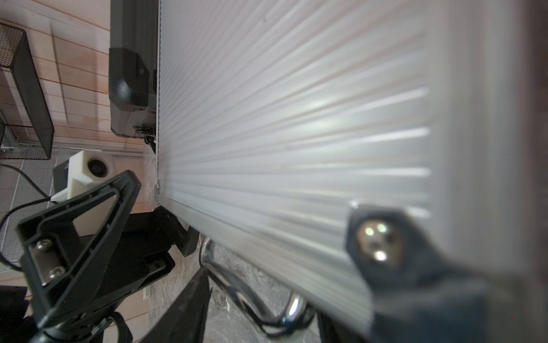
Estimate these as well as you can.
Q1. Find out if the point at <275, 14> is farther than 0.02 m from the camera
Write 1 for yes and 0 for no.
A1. 1

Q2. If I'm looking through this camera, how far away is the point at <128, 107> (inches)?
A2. Approximately 8.6 in.

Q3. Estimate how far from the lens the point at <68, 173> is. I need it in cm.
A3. It's roughly 18.7 cm from the lens.

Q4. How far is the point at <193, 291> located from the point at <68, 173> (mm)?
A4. Best guess: 201 mm.

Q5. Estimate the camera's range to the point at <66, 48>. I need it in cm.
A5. It's about 48.7 cm away.

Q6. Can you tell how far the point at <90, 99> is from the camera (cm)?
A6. About 61.7 cm.

